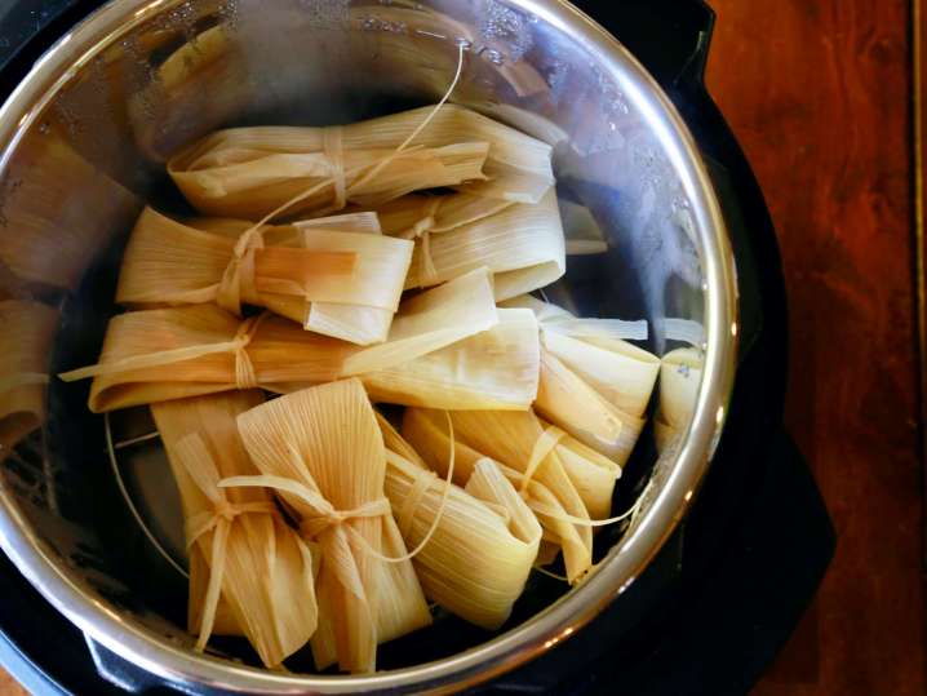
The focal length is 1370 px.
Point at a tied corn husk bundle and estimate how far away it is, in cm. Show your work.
Position in the image: (270, 348)
Opposite edges: (61, 375), (522, 336)
Size in pixels = sqrt((522 - 61)**2 + (375 - 336)**2) = 463 px
Actual size ~ 16.0 cm
Distance from the camera = focal length * actual size / size in pixels = 1370 * 16.0 / 463 = 47.3 cm
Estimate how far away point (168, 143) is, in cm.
48.9
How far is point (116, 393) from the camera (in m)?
0.478
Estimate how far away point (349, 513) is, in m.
0.456
